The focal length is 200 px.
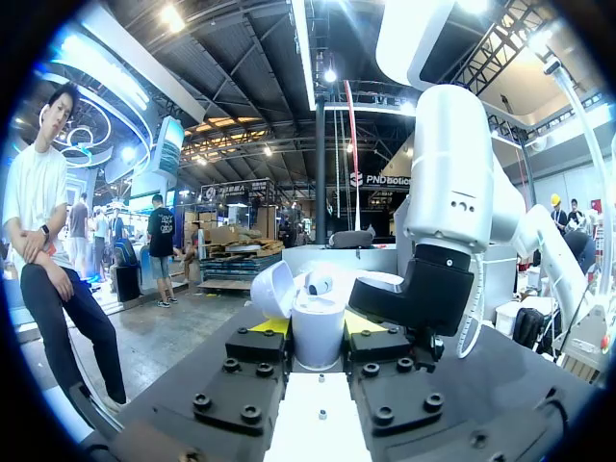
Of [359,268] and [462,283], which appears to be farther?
[359,268]

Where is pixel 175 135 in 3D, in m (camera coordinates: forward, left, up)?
(2.494, 2.394, 1.697)

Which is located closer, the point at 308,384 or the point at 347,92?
the point at 308,384

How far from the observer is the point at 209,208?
4983mm

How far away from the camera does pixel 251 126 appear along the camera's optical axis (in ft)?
15.08

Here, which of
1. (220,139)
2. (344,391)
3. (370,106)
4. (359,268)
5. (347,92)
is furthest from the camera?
(220,139)

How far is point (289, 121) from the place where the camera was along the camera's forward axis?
4.53 m

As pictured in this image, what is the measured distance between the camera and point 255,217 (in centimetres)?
516.1

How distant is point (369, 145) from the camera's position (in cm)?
526.6

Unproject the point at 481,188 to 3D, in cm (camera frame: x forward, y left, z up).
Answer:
(13.1, -14.5, 4.2)

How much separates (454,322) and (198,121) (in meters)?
4.43

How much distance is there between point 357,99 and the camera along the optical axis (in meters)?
2.85

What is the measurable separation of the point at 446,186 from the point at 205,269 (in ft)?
11.19

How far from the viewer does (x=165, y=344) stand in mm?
1161

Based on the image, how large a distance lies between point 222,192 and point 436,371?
6107mm

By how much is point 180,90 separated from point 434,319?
4.09 m

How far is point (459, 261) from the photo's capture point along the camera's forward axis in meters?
0.15
